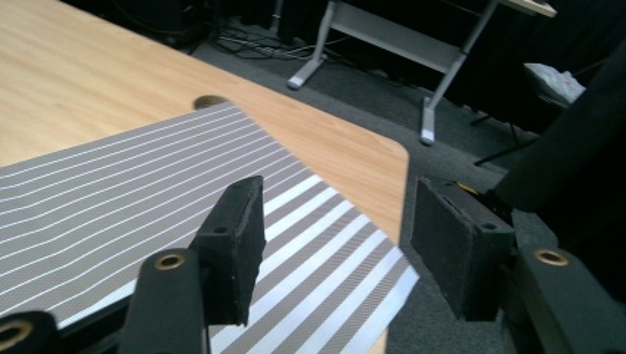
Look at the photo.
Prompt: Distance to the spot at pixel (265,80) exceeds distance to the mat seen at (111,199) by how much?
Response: 144.0 cm

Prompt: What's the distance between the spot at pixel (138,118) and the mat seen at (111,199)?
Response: 11.2 cm

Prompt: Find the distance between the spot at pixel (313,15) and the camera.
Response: 198.2 cm

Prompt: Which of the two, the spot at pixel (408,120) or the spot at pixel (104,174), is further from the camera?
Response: the spot at pixel (408,120)

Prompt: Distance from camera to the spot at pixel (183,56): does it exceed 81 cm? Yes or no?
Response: no

